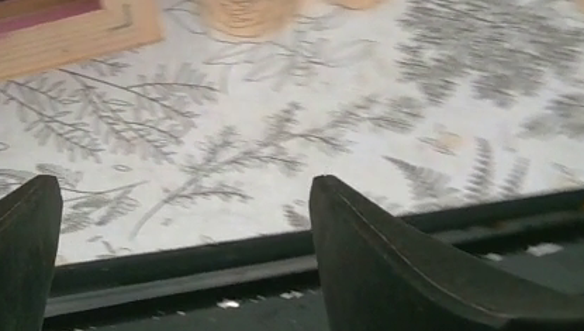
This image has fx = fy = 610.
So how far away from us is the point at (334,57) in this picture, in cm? about 23 cm
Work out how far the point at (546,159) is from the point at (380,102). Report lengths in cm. about 10 cm
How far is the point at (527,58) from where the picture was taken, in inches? about 10 in
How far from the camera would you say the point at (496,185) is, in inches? about 12 in
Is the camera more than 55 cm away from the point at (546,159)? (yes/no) no
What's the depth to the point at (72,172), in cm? about 22 cm
